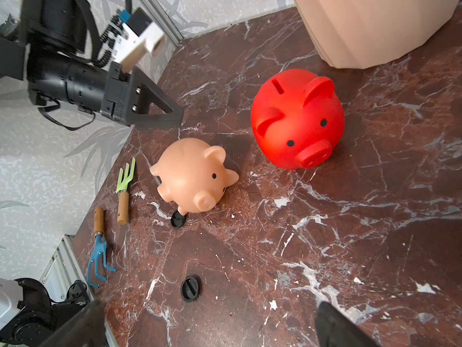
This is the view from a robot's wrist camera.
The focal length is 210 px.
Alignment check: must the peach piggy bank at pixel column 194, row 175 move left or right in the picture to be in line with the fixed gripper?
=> Right
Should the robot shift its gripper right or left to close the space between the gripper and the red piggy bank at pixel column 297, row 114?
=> Right
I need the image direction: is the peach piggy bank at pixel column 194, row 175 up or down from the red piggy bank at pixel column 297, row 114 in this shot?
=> Down
